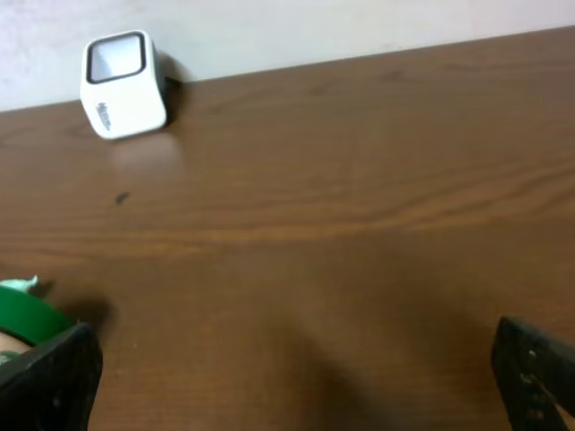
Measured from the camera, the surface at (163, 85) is 50 cm away.
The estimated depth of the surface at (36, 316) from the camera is 22 cm.
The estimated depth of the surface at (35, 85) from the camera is 58 cm.
